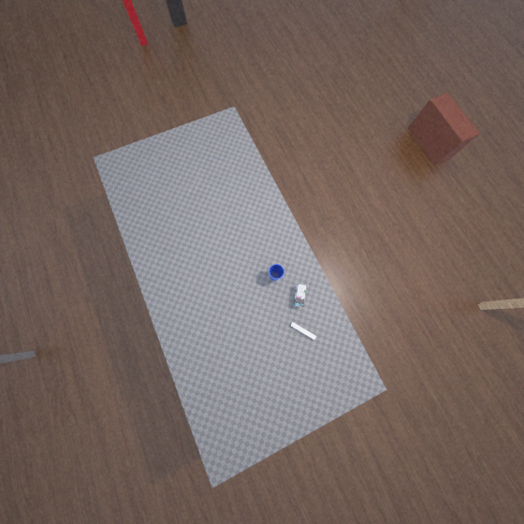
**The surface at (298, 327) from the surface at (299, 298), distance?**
10.3 centimetres

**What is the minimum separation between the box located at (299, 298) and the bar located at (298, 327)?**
5.7 centimetres

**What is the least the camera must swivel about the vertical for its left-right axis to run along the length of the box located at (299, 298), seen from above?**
80 degrees

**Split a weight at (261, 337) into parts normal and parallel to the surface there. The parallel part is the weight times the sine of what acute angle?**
0 degrees

